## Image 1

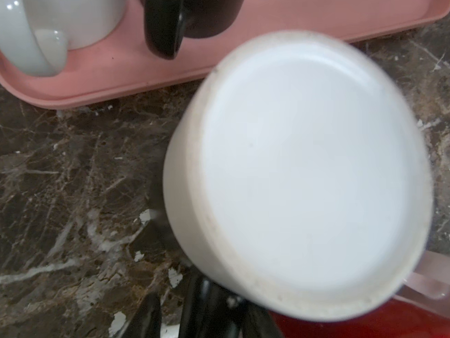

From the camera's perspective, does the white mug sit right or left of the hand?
Right
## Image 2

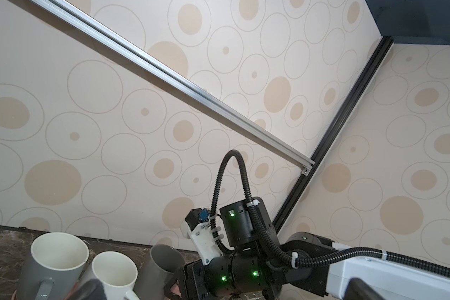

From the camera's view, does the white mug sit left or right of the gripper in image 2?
Left
